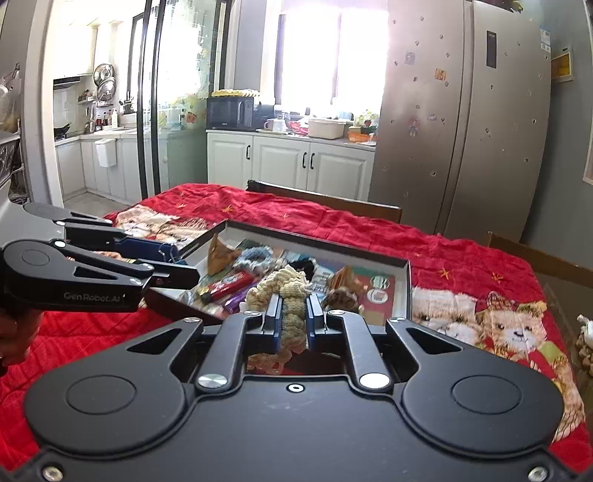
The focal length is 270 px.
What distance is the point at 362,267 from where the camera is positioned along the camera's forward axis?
42.5 centimetres

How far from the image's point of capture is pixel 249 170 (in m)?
2.06

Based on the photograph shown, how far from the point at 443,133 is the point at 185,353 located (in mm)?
1405

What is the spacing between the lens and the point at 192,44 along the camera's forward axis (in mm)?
1802

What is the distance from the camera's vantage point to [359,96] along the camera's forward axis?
1.97 m

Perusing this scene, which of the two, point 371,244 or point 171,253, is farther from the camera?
point 371,244

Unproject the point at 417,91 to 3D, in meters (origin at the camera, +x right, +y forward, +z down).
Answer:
(0.588, 1.108, -0.684)

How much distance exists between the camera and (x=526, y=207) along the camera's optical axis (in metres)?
1.06

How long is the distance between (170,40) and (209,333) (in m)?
2.33

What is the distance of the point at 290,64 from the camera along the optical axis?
6.872 feet

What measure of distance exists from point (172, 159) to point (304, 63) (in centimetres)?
136.9

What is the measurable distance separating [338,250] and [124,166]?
276.8cm

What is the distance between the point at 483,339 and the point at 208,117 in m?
2.30

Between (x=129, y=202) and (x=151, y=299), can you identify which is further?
(x=129, y=202)

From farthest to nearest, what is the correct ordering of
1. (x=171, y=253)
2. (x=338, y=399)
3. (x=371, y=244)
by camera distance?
(x=371, y=244)
(x=171, y=253)
(x=338, y=399)

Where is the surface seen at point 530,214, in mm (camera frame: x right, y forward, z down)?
(1288, 1094, -105)

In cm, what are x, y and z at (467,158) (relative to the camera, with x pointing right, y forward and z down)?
(84.5, 112.7, -36.6)

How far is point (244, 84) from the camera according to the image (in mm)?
2193

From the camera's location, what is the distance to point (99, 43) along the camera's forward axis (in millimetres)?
2388

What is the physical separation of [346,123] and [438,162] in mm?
852

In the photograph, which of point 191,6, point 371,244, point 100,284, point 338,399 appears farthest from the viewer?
point 191,6

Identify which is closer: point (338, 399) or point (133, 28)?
point (338, 399)

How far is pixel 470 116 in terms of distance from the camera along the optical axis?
1046mm
